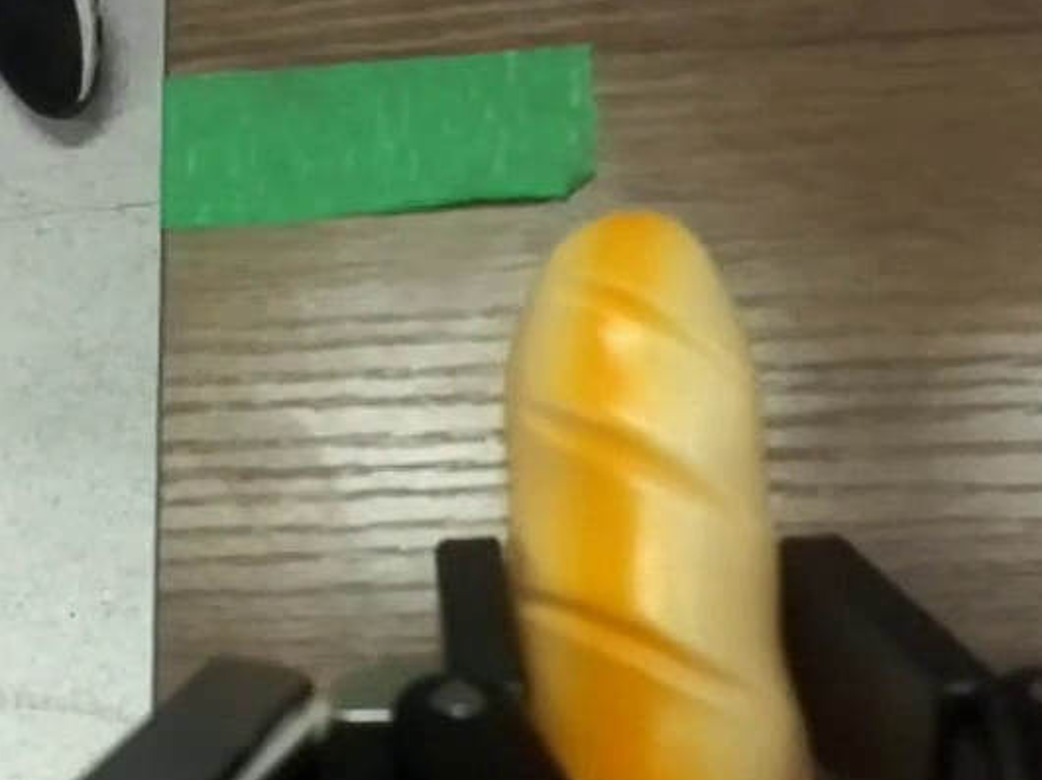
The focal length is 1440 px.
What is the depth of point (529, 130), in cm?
20.5
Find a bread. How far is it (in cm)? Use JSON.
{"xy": [634, 498], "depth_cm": 14.9}
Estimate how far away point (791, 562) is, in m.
0.16
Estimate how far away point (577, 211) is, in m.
0.20
